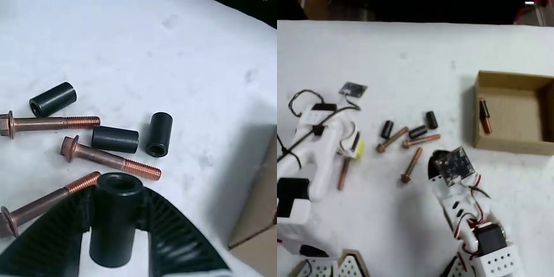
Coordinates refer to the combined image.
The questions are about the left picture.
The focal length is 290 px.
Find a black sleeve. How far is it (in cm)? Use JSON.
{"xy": [114, 225], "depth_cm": 12.2}
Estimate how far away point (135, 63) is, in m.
0.285
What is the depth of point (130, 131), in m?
0.217
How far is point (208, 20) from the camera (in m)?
0.356
